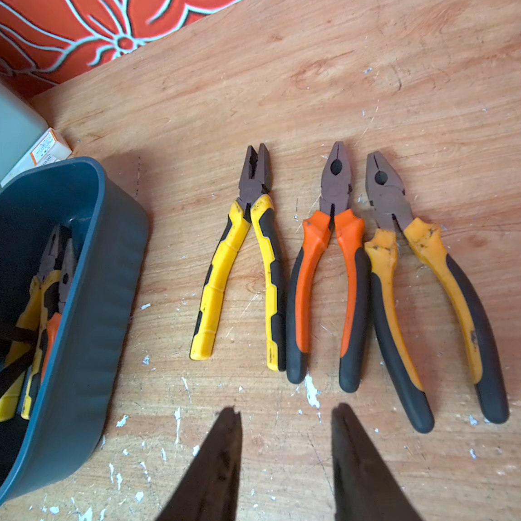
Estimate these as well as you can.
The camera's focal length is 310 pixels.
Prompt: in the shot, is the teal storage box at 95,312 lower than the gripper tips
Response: No

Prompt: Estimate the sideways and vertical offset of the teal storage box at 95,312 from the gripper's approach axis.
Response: Left by 5.7 in / down by 2.1 in

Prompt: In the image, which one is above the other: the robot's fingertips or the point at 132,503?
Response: The robot's fingertips

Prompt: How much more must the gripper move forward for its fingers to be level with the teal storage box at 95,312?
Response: Around 4.8 in

